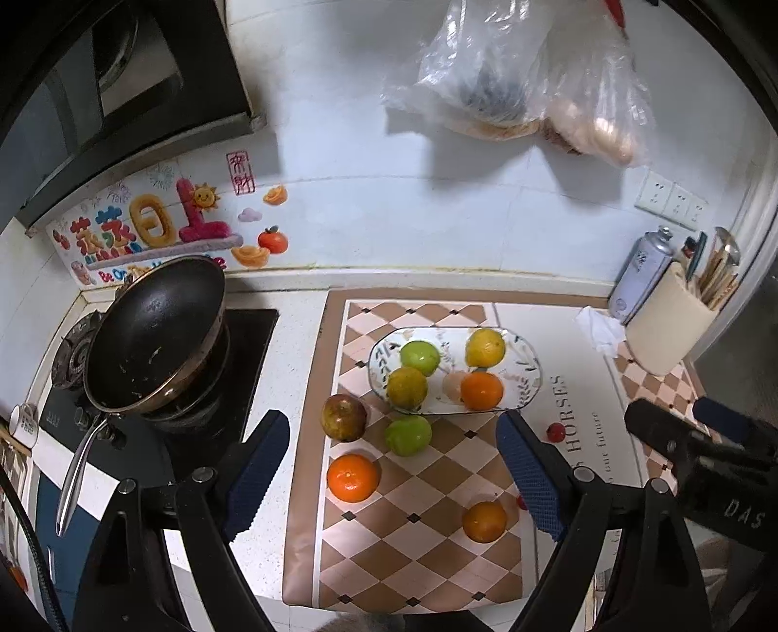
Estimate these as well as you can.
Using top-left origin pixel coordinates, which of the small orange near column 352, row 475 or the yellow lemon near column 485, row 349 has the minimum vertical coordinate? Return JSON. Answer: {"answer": "the yellow lemon"}
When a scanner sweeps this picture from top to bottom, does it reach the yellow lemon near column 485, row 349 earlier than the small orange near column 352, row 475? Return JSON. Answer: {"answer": "yes"}
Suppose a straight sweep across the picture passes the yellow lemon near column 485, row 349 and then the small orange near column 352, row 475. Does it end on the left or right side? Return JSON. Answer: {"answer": "left"}
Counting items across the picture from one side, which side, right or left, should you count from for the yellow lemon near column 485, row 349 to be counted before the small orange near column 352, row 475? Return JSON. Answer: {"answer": "right"}
